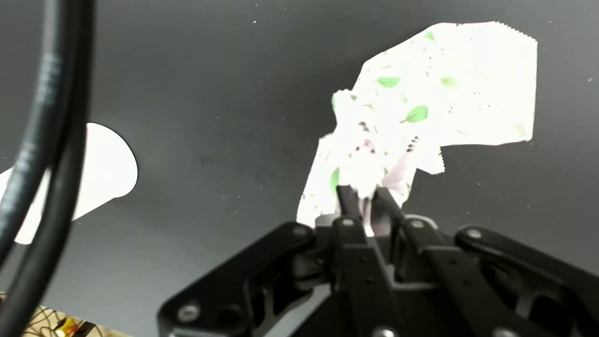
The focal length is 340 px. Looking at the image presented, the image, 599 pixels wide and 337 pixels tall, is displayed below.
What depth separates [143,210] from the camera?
406mm

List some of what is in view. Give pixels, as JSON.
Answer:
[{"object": "cloth", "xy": [458, 89]}]

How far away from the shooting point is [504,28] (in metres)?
0.258

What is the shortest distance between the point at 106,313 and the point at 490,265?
1.841 ft

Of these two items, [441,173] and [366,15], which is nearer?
[366,15]

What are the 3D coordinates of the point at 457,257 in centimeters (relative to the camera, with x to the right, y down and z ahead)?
(4.5, 2.5, 10.0)

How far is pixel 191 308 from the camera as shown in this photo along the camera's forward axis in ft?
0.276

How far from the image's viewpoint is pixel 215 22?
0.965 feet

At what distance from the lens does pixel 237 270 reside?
98mm

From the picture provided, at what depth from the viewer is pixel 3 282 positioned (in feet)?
1.719

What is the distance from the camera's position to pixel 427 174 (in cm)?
32.2

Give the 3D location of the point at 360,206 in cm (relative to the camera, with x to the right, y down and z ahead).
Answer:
(2.8, 1.8, 16.6)

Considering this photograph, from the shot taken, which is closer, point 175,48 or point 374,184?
point 374,184

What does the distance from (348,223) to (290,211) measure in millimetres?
244

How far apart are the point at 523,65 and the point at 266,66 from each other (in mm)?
206

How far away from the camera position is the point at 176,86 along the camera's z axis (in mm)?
327

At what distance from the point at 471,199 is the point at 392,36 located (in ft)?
0.553

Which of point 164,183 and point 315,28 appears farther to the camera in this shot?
point 164,183
